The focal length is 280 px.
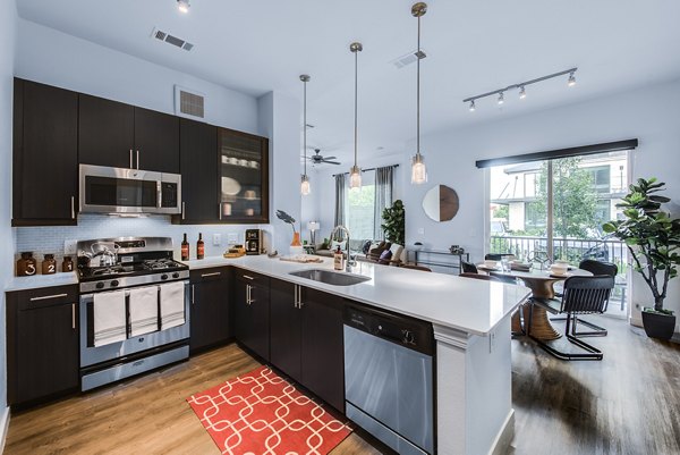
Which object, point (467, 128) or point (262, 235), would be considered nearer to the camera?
point (262, 235)

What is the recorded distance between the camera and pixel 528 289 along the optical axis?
1.87 metres

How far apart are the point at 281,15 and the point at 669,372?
4.64m

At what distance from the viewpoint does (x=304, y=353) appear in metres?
2.12

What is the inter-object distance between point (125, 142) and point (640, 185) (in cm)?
572

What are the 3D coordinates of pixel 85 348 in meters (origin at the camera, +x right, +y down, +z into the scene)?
(-1.97, 0.94, 2.16)

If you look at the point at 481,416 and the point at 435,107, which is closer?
the point at 481,416

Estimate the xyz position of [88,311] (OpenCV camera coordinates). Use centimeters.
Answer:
(-193, 65, 214)

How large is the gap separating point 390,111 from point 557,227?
3273 millimetres

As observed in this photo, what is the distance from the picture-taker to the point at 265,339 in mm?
2539

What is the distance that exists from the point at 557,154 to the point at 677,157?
1.18 meters

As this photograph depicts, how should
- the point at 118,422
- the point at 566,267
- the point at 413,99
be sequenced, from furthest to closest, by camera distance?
the point at 413,99 > the point at 566,267 > the point at 118,422

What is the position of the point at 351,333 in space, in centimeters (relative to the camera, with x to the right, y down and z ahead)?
(7, 66, 174)

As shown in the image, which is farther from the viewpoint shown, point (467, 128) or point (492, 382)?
point (467, 128)

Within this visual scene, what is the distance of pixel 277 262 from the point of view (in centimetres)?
303

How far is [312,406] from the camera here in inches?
80.6

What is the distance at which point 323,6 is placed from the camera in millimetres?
2178

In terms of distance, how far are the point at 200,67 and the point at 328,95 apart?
1.59 m

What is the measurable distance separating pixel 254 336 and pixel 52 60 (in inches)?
122

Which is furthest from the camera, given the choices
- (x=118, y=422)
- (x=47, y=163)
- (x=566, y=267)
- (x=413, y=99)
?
(x=413, y=99)

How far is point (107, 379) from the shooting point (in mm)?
2246

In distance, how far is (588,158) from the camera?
4191 mm

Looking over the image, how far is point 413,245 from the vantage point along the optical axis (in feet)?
19.6
